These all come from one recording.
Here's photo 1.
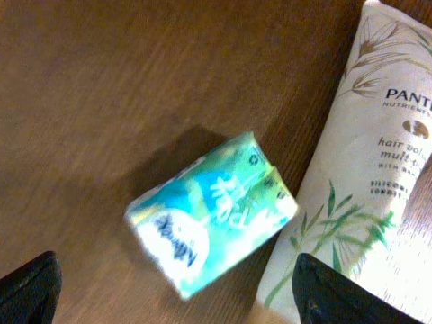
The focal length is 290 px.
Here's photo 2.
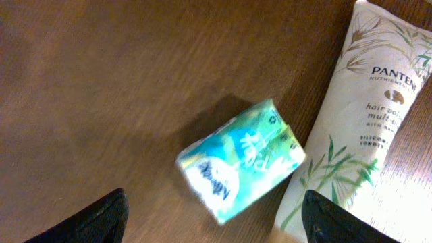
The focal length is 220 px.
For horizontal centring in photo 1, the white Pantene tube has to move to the left.
